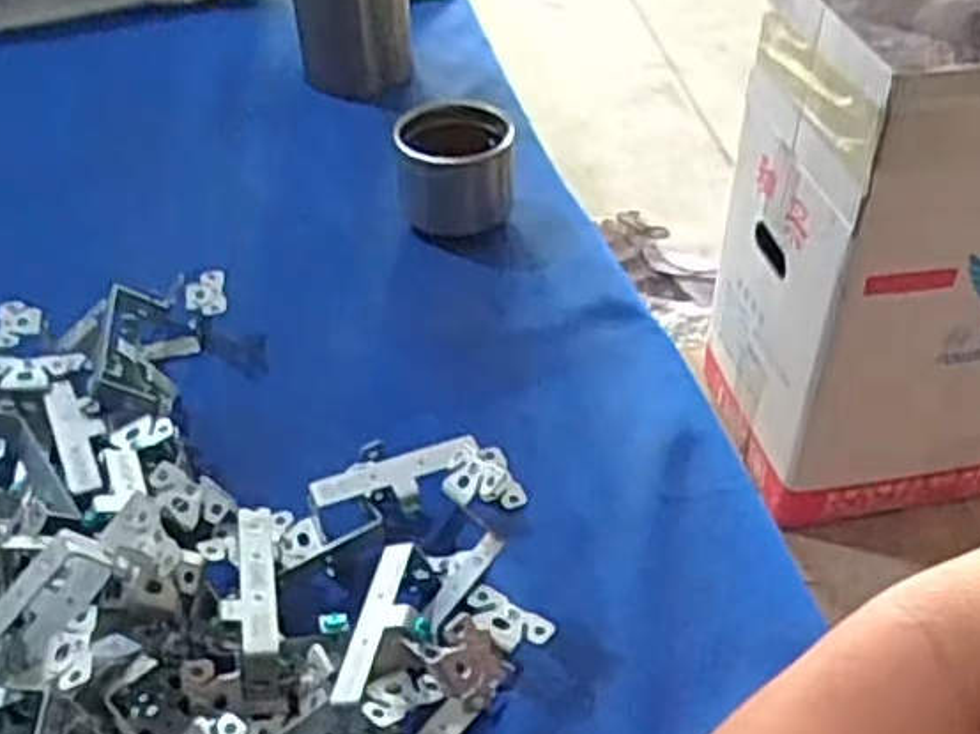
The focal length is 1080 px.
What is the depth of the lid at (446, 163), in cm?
58.5
